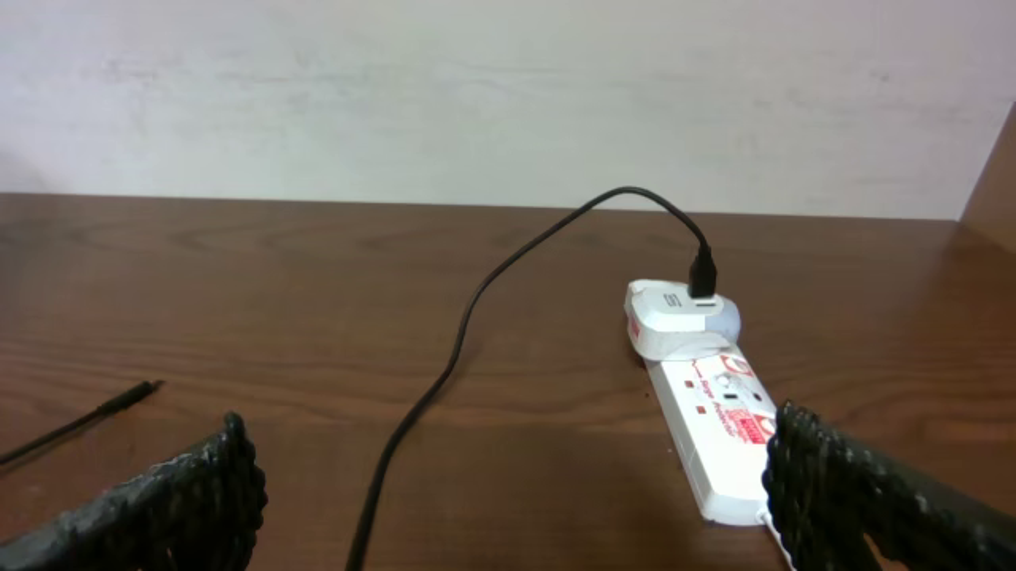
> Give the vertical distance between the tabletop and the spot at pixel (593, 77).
~5.8 inches
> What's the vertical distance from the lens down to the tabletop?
~9.5 inches
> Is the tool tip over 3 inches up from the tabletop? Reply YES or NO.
YES
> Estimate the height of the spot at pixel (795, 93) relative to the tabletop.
~5.4 inches
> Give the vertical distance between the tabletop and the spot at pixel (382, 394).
~0.0 inches
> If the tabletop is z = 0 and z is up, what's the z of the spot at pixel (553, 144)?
~3.0 inches
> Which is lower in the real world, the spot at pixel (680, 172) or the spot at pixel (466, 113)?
the spot at pixel (680, 172)
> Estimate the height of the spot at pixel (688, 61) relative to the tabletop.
~6.6 inches
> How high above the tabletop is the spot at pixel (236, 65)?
~6.1 inches
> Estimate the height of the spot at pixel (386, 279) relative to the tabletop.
~0.0 inches
